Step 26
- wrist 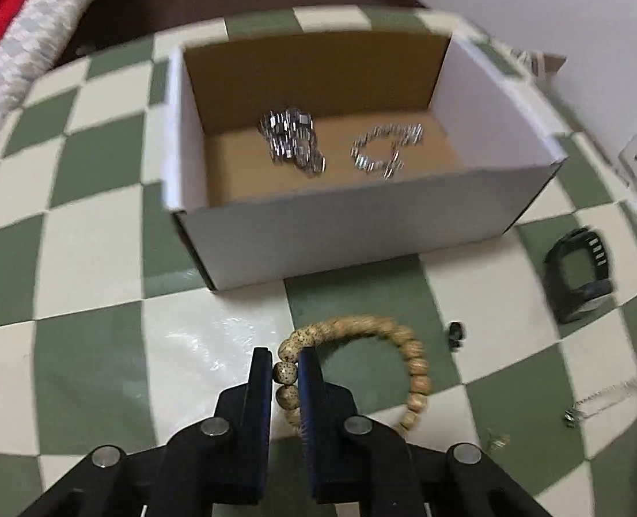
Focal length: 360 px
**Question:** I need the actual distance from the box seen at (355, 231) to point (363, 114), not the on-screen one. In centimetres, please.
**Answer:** 12.8 centimetres.

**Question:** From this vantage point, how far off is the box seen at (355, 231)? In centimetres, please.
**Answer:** 15.4 centimetres.

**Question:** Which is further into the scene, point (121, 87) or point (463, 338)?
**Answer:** Point (121, 87).

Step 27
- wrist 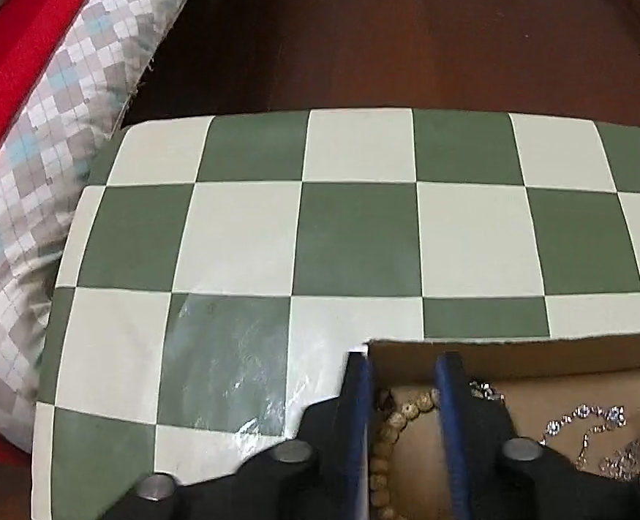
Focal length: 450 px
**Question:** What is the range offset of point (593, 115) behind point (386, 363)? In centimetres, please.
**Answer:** 68.2 centimetres.

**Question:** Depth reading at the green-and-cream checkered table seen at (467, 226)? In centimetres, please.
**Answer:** 27.1 centimetres.

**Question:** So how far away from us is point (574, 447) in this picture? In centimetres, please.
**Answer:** 20.4 centimetres.

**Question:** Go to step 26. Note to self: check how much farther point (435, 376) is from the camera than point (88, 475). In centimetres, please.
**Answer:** 11.0 centimetres.

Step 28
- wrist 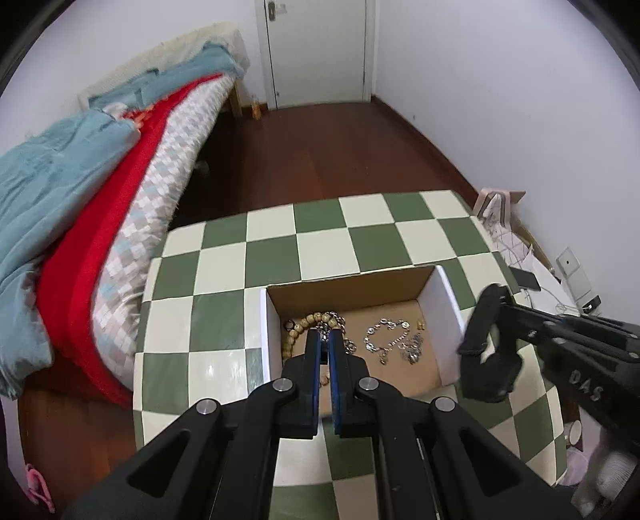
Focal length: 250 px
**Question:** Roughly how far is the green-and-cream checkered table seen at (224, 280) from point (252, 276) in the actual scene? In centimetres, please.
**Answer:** 4.2 centimetres.

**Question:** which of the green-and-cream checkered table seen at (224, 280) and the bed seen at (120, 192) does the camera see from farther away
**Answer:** The bed.

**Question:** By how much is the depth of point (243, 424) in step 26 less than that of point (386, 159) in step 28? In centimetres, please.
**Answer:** 118.6 centimetres.

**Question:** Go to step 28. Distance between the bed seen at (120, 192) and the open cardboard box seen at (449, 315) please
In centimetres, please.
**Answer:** 64.8 centimetres.

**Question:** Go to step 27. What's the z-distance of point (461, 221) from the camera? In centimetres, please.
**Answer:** 27.3 centimetres.

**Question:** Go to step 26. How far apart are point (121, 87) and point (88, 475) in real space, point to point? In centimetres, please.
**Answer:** 30.8 centimetres.

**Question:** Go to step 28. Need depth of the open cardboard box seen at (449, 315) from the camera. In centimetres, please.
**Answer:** 21.7 centimetres.

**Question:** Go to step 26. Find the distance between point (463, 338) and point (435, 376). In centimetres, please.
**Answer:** 2.4 centimetres.

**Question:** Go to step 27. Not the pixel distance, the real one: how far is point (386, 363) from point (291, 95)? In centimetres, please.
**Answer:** 86.1 centimetres.

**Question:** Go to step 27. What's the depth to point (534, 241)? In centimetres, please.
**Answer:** 26.2 centimetres.

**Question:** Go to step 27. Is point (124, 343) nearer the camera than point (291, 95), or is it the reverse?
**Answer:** Point (124, 343).

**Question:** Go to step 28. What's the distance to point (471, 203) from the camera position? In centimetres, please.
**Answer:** 104.7 centimetres.

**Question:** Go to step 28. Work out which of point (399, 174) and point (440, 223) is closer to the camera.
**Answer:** Point (440, 223).

